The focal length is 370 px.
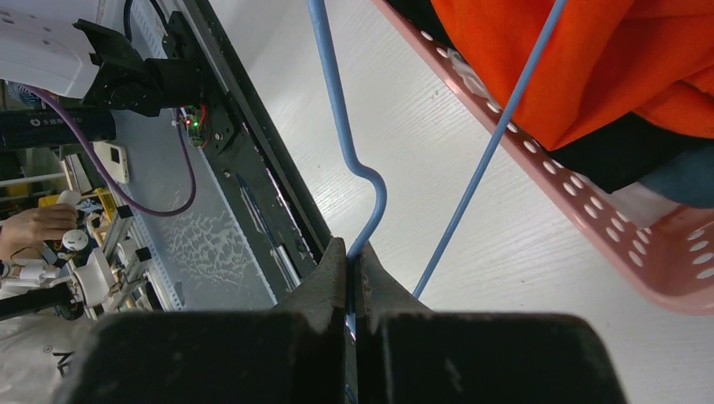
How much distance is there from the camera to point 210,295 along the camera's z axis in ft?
2.146

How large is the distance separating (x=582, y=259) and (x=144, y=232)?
0.823 m

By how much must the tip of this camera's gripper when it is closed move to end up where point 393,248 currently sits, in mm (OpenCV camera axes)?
(40, 28, 214)

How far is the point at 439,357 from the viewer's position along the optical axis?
0.104 feet

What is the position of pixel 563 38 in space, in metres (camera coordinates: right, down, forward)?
(0.088, -0.070, 0.152)

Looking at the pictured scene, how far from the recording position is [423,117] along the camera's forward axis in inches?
12.07

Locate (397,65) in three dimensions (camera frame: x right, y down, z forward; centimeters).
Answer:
(3.6, -11.8, 31.0)

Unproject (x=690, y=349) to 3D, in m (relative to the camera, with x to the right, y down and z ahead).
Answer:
(0.211, 0.092, 0.228)

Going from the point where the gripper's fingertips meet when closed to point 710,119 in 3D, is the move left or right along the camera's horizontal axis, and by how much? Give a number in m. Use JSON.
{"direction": "right", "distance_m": 0.153}

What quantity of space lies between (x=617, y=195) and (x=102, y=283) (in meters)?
1.120

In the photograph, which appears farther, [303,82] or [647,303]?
[303,82]

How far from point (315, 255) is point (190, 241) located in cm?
32.3

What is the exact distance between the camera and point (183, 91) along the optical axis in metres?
0.467

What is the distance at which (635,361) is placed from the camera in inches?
9.81

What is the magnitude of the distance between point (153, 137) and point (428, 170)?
0.547 meters

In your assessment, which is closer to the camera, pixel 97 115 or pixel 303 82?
pixel 303 82

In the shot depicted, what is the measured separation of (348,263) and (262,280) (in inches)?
17.53

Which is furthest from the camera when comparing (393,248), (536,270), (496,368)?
(393,248)

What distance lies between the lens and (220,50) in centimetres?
46.7

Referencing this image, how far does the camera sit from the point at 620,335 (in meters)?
0.251

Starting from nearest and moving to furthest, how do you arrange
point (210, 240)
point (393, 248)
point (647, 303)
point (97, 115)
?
point (647, 303)
point (393, 248)
point (210, 240)
point (97, 115)

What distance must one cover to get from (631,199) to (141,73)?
47.4cm

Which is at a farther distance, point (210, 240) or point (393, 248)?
point (210, 240)

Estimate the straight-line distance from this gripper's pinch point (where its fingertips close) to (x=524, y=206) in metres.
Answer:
0.178

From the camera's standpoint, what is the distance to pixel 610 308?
9.88 inches

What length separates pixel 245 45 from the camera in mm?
433

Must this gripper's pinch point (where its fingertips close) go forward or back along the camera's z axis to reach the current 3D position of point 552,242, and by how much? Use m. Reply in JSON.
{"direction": "forward", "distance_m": 0.115}
